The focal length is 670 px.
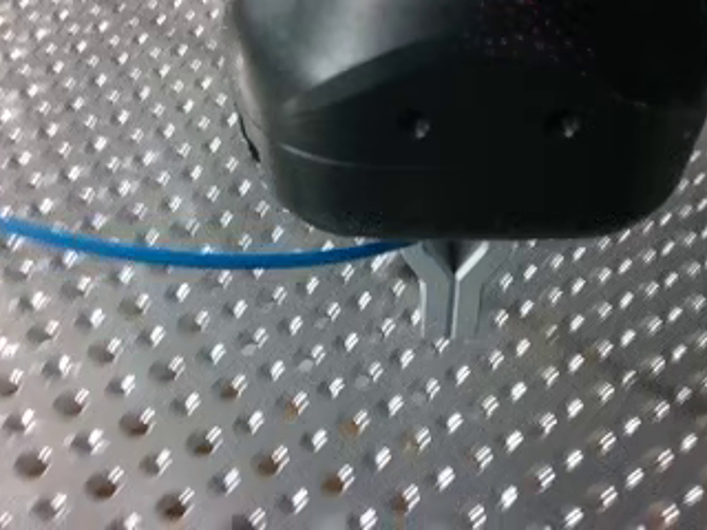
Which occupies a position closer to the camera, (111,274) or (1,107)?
(111,274)

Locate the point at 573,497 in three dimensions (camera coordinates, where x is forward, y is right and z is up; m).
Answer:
(0.205, 0.069, -0.073)

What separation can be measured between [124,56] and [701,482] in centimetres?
29.9

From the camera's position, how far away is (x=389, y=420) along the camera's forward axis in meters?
0.215

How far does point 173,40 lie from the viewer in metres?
0.338

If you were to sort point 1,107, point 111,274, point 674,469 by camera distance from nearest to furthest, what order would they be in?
point 674,469, point 111,274, point 1,107

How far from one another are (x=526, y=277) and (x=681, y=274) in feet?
0.237

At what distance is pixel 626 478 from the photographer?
21.2 cm

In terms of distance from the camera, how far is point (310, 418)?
8.31 inches

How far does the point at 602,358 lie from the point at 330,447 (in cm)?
10.9

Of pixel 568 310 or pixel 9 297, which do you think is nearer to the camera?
pixel 9 297

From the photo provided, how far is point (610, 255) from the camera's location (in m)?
0.282

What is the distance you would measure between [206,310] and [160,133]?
98 millimetres

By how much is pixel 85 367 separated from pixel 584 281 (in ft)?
0.614

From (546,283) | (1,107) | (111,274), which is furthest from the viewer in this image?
(1,107)

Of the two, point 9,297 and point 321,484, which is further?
point 9,297

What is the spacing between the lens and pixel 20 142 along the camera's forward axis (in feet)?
0.900

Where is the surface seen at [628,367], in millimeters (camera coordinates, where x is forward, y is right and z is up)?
(243, 102, -38)

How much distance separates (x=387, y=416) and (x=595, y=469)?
70mm

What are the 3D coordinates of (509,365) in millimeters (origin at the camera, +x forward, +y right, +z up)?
(236, 55, -36)

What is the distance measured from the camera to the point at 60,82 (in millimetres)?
302

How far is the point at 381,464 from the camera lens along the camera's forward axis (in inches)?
8.04

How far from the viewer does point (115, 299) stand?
0.760 ft
